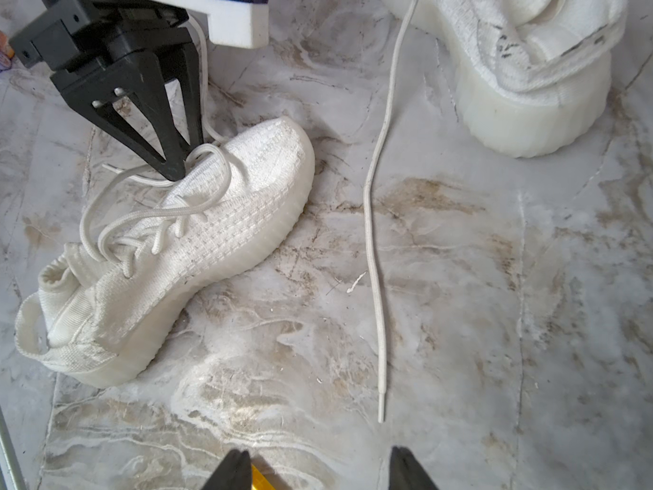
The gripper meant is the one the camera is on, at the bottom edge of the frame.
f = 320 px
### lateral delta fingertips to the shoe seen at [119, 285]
Left by 12.7 cm.

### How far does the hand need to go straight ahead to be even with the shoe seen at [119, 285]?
About 11.4 cm.

